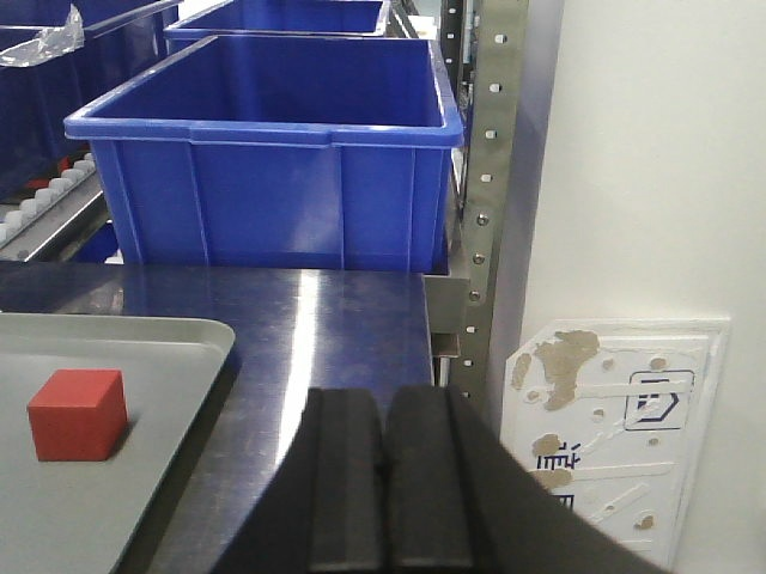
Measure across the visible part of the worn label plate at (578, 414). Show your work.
True span ≈ 30.3 cm
Opposite edges: (503, 397), (702, 444)
Span in the image = √((702 - 503)² + (444 - 397)²) = 204 px
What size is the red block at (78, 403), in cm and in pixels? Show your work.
True span ≈ 4.7 cm
Opposite edges: (78, 368), (78, 460)
Span in the image = 460 - 368 = 92 px
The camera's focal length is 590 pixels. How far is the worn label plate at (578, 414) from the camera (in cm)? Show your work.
Depth = focal length × true span / span in the image = 590 × 30.3 / 204 = 87.6 cm
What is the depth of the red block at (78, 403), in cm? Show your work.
Depth = focal length × true span / span in the image = 590 × 4.7 / 92 = 30.1 cm
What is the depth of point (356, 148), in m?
0.51
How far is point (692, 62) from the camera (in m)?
0.68
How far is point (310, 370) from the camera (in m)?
0.40
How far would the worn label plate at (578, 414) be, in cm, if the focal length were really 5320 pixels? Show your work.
Depth = focal length × true span / span in the image = 5320 × 30.3 / 204 = 790.2 cm
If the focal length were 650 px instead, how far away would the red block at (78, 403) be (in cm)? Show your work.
Depth = focal length × true span / span in the image = 650 × 4.7 / 92 = 33.2 cm
